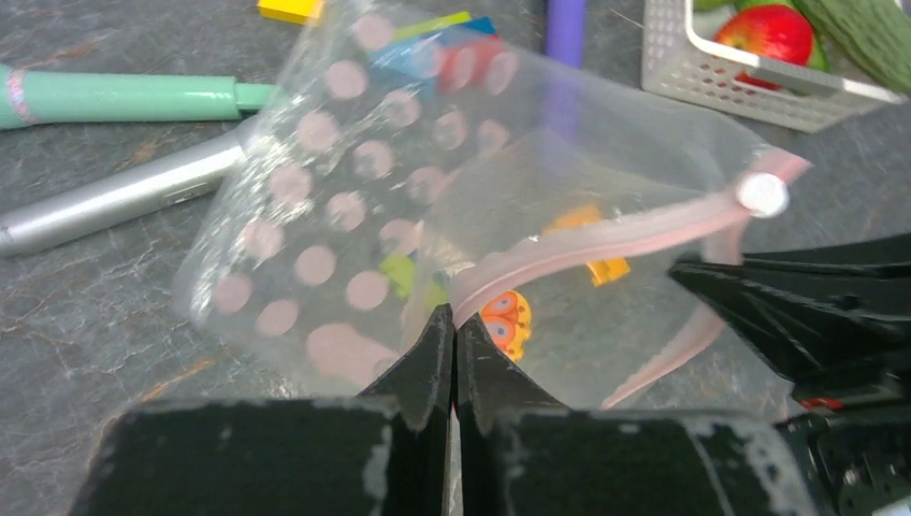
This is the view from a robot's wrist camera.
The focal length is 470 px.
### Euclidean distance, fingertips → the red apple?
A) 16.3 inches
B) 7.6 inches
A) 16.3 inches

